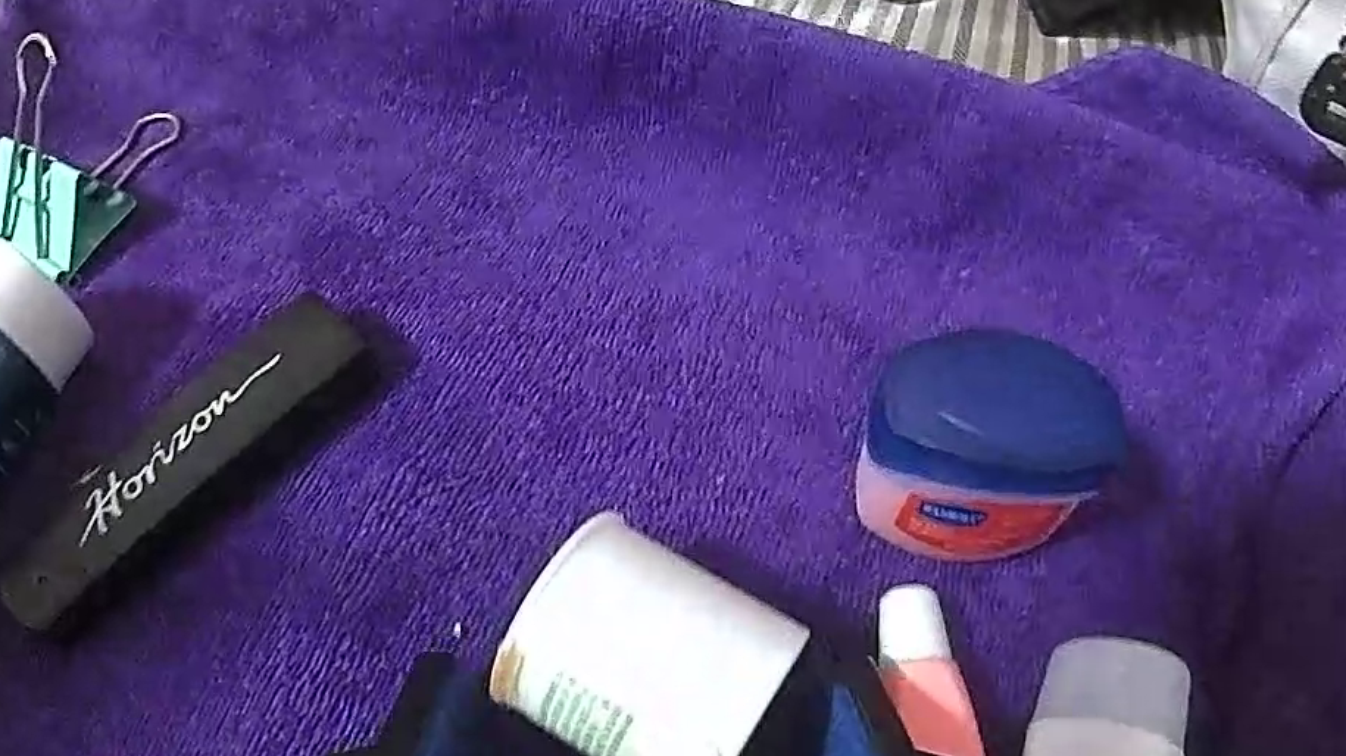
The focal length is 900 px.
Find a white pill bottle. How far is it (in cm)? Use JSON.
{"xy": [649, 662], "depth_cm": 10.3}
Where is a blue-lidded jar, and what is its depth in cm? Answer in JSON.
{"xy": [987, 449], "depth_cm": 11.2}
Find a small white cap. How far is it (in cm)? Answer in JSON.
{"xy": [1105, 728], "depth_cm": 10.2}
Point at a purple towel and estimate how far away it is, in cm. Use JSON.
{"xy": [627, 214], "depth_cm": 17.3}
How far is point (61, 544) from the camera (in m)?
0.128
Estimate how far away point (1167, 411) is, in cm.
14.6
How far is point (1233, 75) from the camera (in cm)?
14.7
